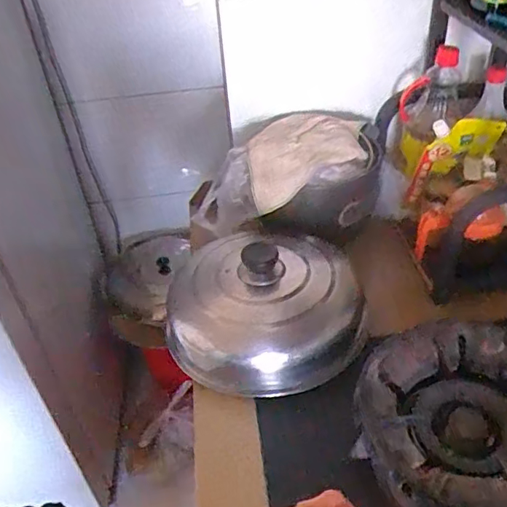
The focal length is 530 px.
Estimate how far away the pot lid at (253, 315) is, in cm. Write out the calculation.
Edges: (166, 314), (365, 314)
True span ~ 28.0 cm
Apparent span = 365 - 166 = 199 px
Depth = focal length * true span / apparent span = 530 * 28.0 / 199 = 74.6 cm
